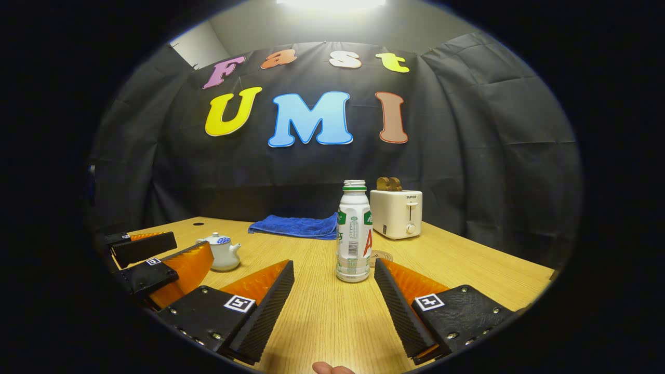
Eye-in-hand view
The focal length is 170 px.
shallower of the point at x=359, y=72 and the white toaster at x=397, y=213 ... white toaster at x=397, y=213
distance from camera to the teapot at x=222, y=251 (cm) ... 24.0
Euclidean distance the point at x=359, y=72 to the teapot at x=222, y=251 (cm) ... 98.9
distance from camera to the point at x=338, y=215 (cm) ... 25.8
the point at x=284, y=119 z-depth (cm) ... 62.1
lens-to-point at x=352, y=72 distance (cm) ... 64.2
